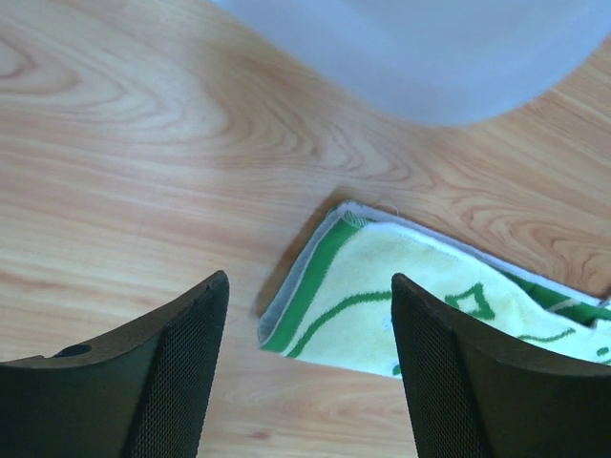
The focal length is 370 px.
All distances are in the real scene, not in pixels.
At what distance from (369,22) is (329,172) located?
0.241 ft

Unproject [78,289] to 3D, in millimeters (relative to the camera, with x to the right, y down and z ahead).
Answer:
(-140, 35, 221)

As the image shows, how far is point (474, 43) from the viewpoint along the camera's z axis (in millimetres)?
176

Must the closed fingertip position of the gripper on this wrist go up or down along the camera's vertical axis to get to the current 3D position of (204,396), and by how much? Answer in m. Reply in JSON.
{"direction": "down", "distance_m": 0.031}

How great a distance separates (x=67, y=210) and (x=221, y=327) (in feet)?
0.395

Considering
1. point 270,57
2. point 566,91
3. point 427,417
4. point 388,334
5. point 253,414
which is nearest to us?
point 427,417

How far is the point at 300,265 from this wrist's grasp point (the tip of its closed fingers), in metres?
0.079

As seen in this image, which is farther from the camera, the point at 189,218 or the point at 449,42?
the point at 189,218

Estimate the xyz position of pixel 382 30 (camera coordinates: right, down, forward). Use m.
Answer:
(0.032, -0.092, 0.168)

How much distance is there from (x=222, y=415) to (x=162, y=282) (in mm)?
148

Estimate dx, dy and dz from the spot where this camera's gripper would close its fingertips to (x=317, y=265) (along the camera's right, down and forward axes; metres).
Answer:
(0.004, 0.000, 0.071)

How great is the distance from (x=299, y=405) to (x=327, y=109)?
0.247m

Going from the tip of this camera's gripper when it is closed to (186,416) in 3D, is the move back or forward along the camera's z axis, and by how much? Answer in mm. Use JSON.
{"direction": "back", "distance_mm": 50}

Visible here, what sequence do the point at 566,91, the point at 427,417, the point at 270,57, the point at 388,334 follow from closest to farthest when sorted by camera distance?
the point at 427,417
the point at 270,57
the point at 566,91
the point at 388,334

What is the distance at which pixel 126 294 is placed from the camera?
22.7 cm

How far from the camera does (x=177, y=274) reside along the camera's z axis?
22.4 cm

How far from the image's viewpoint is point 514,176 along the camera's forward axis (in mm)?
220

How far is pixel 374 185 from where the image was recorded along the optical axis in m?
0.211

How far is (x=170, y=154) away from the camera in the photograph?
18.5 centimetres

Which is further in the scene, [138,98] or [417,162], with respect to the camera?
[417,162]

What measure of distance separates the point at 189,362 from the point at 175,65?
129 millimetres

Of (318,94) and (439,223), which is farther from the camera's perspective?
(439,223)

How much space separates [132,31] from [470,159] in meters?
0.179

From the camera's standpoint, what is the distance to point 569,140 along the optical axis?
0.212m

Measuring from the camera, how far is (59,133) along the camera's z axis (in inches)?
6.78

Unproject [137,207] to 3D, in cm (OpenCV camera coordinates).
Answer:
(-9.3, -1.3, 19.8)

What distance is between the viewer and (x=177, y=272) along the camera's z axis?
224 mm
